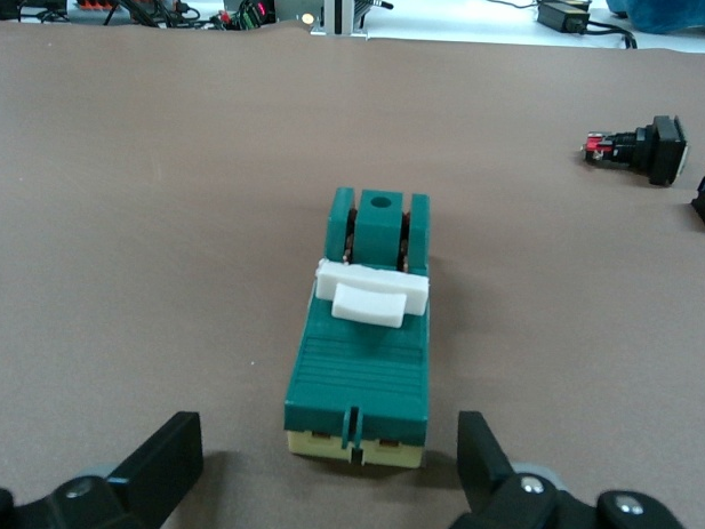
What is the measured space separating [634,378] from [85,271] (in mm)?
257

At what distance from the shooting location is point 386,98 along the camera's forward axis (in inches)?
17.08

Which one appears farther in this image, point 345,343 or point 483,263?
point 483,263

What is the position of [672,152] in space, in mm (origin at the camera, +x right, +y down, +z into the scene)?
(215, -75, 294)

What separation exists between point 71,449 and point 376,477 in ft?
0.340

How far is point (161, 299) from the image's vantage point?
20.7 centimetres

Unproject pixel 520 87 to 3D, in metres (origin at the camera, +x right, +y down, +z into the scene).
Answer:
(0.181, -0.191, 0.475)

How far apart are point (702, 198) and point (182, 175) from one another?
1.114 feet

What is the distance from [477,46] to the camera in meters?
0.613

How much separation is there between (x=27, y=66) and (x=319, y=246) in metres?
0.461

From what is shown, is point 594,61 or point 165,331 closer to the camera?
point 165,331

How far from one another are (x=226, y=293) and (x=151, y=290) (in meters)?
0.036

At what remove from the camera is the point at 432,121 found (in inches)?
15.32

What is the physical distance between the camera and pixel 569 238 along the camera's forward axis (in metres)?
0.256

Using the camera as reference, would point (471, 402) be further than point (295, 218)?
No

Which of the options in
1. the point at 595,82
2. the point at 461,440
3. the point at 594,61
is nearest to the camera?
the point at 461,440

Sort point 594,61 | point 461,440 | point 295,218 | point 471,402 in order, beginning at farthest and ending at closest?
point 594,61 → point 295,218 → point 471,402 → point 461,440

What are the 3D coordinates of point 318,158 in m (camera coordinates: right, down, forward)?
(-0.025, -0.078, 0.328)

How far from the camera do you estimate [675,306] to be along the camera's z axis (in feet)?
0.699

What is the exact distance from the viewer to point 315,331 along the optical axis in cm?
15.0

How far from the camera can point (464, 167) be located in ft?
1.060

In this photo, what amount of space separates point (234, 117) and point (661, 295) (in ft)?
1.111

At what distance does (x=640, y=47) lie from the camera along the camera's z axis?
684 mm
